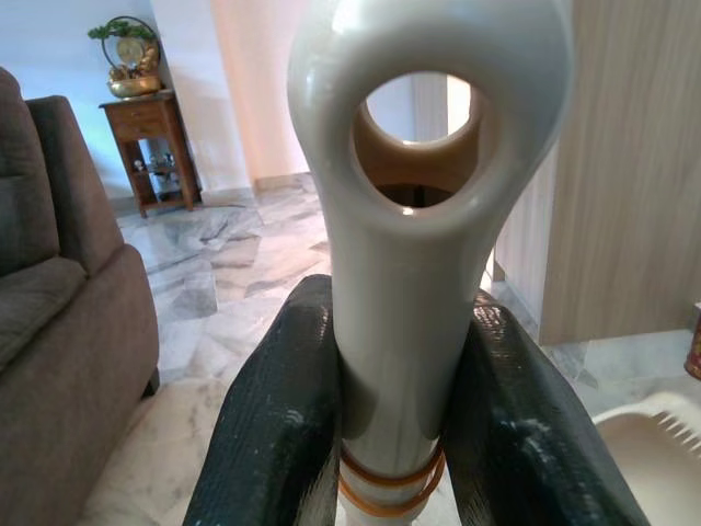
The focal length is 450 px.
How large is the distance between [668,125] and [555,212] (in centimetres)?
28.9

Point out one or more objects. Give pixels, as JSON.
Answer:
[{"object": "small wooden side table", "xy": [148, 148]}]

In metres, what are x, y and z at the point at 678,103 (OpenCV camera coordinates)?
(0.691, -0.342, 0.956)

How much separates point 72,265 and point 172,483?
0.501m

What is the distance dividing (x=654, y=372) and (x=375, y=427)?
1275mm

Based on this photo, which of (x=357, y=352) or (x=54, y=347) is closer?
(x=357, y=352)

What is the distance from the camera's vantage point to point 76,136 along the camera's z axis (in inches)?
36.62

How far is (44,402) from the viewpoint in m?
0.798

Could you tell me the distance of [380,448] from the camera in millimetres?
79

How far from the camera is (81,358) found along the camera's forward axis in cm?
85.3

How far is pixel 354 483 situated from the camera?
0.085 m

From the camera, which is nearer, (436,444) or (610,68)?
(436,444)

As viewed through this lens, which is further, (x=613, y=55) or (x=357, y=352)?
(x=613, y=55)

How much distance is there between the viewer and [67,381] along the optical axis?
2.711ft

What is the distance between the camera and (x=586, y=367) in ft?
3.703

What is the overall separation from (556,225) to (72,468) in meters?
1.142

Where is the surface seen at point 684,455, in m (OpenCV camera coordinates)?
(0.266, 0.156, 0.362)

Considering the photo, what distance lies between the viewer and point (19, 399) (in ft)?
2.546
